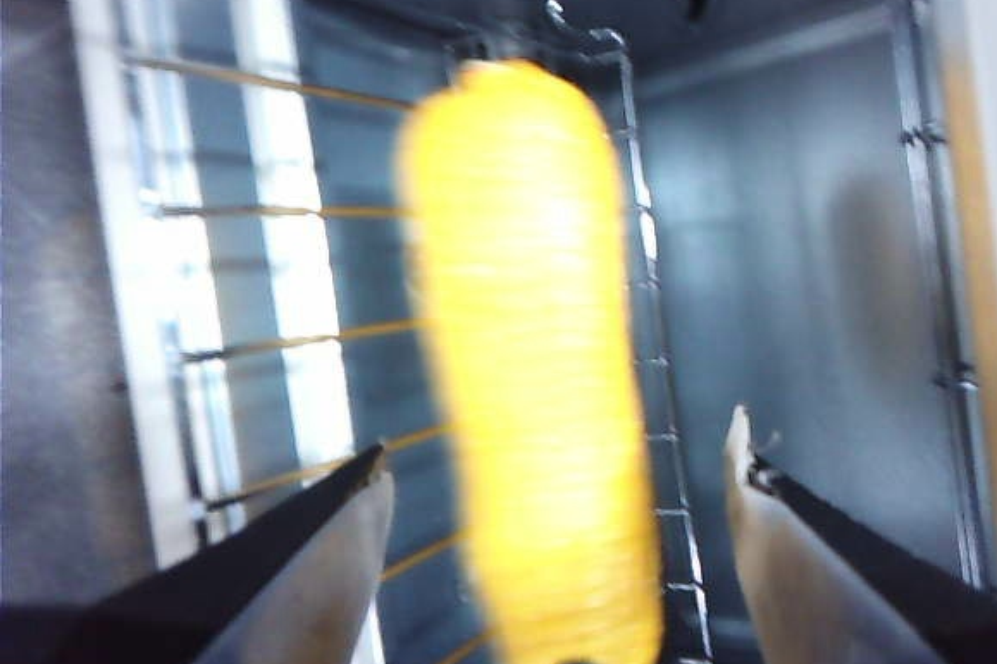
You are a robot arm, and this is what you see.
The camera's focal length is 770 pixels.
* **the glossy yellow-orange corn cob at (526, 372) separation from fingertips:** 19 mm
